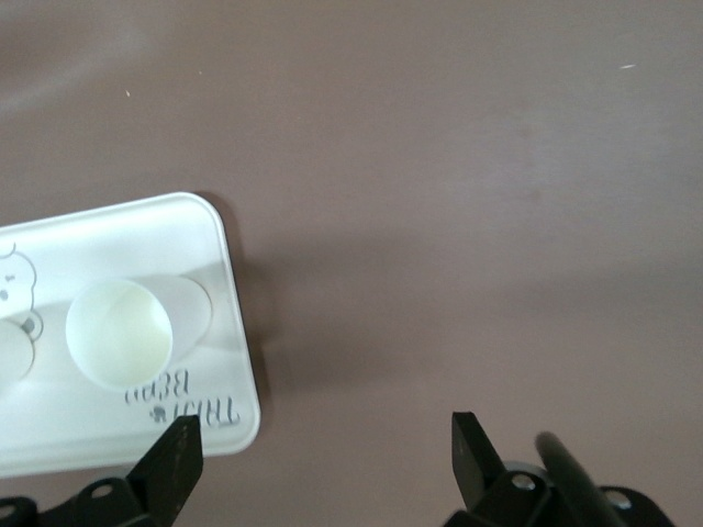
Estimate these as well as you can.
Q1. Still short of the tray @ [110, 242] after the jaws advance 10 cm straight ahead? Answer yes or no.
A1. Yes.

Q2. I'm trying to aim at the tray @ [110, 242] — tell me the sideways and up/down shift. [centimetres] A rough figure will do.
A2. Left by 20 cm / up by 6 cm.

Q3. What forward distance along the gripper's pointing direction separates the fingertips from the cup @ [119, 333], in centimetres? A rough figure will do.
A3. Roughly 16 cm.

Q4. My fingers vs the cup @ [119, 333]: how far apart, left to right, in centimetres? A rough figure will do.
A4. Left by 17 cm.

